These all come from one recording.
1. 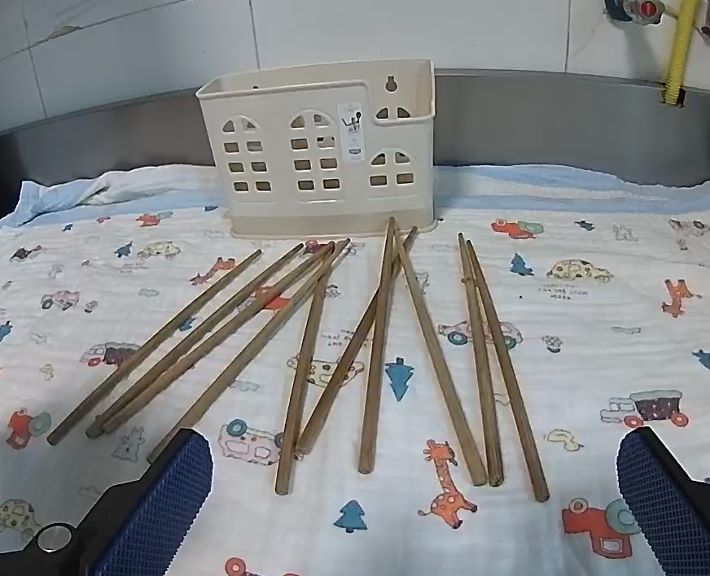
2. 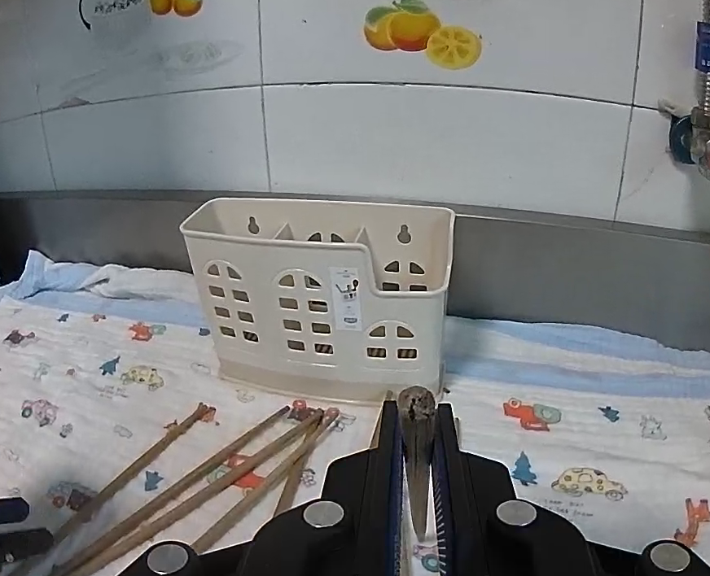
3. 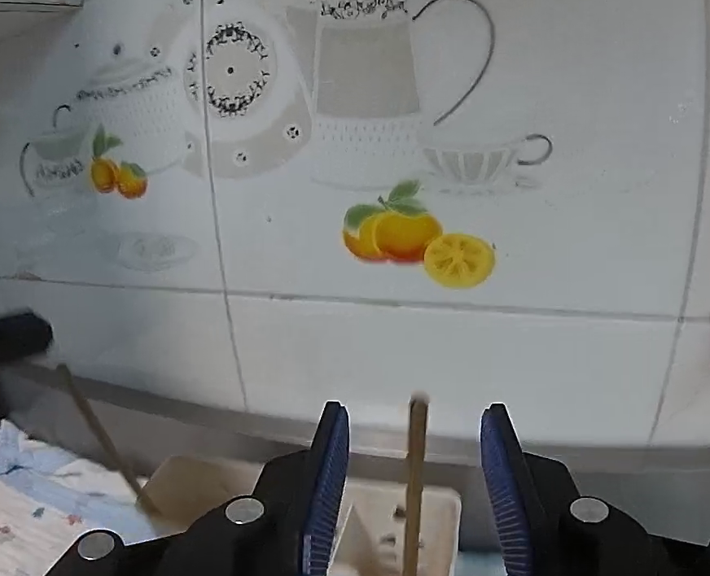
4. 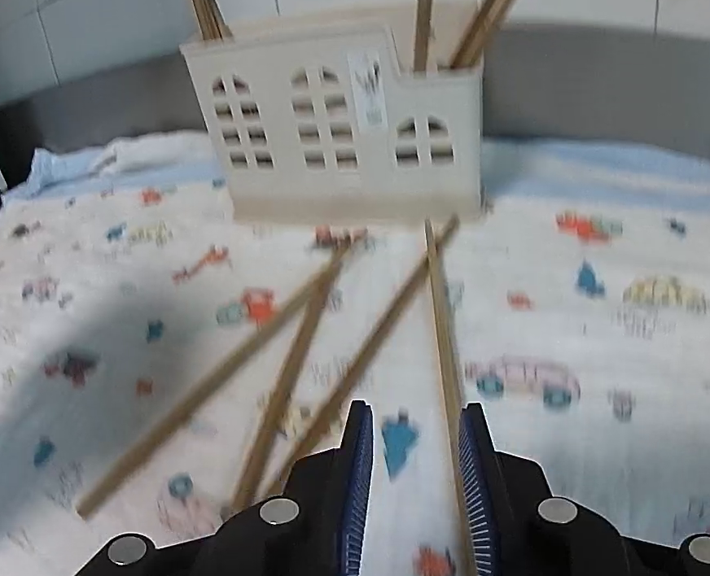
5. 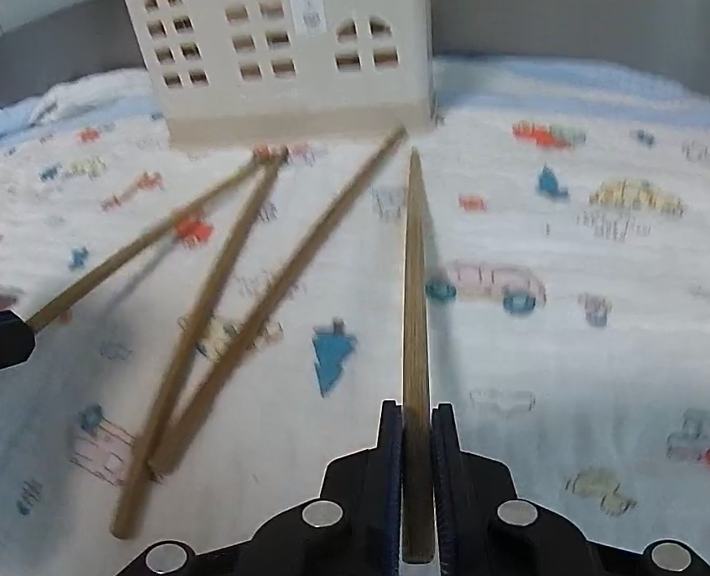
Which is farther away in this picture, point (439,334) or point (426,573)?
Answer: point (439,334)
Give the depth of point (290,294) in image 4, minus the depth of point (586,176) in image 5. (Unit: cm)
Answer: 5.4 cm
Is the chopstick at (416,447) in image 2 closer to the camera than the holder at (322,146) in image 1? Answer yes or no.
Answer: yes
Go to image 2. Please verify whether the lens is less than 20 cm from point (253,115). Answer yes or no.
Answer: no
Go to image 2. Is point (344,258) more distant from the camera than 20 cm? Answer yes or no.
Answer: yes
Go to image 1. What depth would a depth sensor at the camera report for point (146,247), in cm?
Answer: 47.4 cm
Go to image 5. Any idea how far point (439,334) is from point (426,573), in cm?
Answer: 9.1 cm
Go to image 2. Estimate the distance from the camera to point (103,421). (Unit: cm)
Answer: 38.0 cm
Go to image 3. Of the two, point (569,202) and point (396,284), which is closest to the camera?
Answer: point (569,202)
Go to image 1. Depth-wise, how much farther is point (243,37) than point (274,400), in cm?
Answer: 18.5 cm
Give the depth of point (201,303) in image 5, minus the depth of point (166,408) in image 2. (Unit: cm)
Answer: -18.0 cm
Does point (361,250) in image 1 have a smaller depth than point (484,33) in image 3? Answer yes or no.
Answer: no
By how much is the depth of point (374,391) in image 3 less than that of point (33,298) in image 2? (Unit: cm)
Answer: 18.6 cm
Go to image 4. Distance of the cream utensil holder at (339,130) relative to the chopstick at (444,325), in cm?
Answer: 14.0 cm
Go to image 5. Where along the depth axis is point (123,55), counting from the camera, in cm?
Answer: 42.3 cm
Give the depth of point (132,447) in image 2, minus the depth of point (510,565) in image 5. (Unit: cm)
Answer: 28.8 cm
